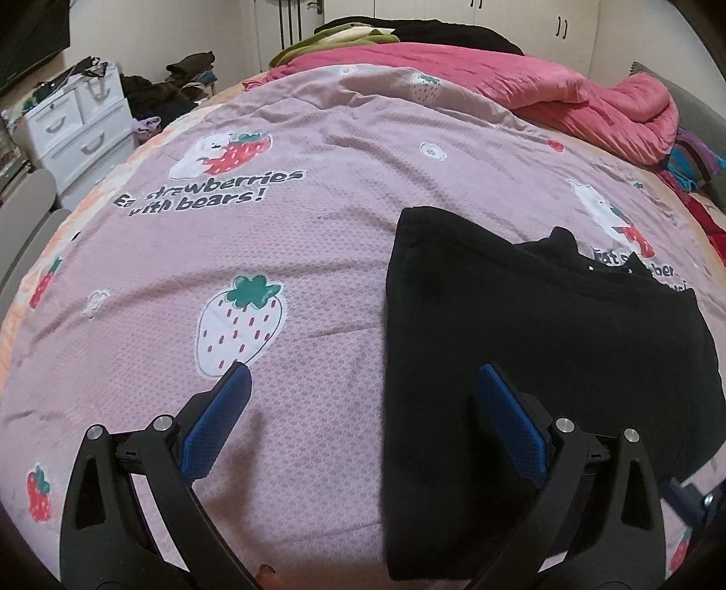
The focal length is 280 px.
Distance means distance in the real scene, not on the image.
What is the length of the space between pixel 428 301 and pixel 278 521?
0.496 feet

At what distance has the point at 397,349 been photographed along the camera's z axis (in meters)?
0.148

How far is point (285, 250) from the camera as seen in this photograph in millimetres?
203

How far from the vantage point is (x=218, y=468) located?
0.365ft

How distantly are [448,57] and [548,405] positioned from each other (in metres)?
0.734

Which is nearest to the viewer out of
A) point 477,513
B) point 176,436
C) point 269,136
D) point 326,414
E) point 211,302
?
point 176,436

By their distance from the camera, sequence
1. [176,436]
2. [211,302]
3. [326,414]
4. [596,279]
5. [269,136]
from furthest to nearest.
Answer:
1. [269,136]
2. [596,279]
3. [211,302]
4. [326,414]
5. [176,436]

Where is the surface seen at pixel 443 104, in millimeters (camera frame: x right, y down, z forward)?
(148, -337, 413)

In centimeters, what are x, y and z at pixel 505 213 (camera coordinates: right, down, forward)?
(14.5, -7.6, 25.0)

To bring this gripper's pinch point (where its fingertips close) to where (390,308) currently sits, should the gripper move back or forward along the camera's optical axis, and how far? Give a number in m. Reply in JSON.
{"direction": "forward", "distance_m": 0.033}

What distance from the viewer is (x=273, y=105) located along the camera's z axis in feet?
1.255

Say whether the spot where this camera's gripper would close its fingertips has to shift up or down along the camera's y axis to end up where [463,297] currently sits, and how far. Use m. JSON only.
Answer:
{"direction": "up", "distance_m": 0.029}

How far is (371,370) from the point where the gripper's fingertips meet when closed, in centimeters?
2.8

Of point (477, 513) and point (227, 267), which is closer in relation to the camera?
point (477, 513)

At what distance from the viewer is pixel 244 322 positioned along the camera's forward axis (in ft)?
0.549

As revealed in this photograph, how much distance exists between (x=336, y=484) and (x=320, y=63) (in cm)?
77.9

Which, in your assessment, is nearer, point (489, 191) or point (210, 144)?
point (489, 191)

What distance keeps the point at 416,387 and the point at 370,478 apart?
0.054m

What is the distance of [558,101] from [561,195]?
1.933 feet

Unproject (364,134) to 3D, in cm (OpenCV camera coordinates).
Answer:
(0.2, -19.7, 31.8)

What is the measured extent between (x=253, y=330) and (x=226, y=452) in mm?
78

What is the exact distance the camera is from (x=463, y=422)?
122 millimetres

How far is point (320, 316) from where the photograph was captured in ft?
0.569

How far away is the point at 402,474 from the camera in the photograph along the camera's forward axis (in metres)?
0.108

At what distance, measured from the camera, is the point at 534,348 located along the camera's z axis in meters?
0.151

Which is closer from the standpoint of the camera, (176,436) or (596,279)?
(176,436)

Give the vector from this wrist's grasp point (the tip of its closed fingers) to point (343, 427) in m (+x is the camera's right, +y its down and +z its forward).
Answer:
(-0.010, 0.038, 0.003)
